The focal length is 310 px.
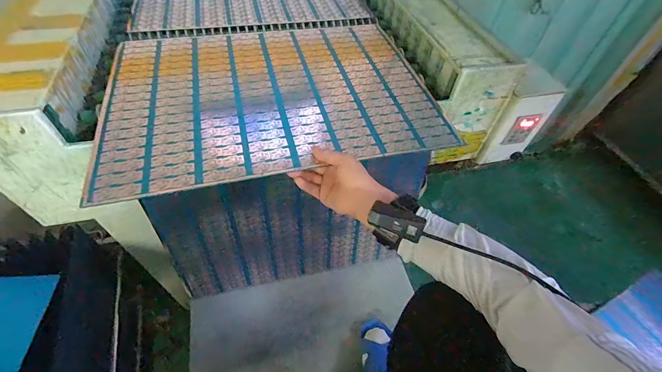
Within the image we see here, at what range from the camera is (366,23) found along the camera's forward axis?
2.836 feet

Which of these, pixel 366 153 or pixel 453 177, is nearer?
pixel 366 153

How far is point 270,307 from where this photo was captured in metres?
0.849

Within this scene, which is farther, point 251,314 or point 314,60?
point 251,314

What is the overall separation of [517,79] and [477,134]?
0.146 meters

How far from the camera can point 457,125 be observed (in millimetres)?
728

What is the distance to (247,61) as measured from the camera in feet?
2.202

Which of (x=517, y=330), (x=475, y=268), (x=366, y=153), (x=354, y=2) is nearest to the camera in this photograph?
(x=517, y=330)

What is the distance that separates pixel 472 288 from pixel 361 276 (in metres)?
0.558

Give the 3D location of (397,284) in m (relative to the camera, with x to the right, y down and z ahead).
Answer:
(0.193, 0.288, 0.913)

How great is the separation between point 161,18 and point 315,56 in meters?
0.410

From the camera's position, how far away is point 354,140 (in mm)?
547

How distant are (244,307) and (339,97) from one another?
1.957ft

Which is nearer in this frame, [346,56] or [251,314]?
[346,56]

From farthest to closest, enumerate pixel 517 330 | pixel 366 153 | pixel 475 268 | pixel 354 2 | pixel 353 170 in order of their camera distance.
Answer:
pixel 354 2
pixel 366 153
pixel 353 170
pixel 475 268
pixel 517 330

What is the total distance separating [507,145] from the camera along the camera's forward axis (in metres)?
0.799

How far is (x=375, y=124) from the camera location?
578 mm

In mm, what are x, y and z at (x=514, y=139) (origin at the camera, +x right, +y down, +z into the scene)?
(459, -117, 788)

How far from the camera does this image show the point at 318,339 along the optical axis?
0.833 meters

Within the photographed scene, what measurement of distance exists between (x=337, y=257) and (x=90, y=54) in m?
0.744

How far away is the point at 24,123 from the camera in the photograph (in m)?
0.461

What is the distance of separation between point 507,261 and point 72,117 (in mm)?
721

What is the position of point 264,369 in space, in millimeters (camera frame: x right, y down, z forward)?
(-164, 455, 779)
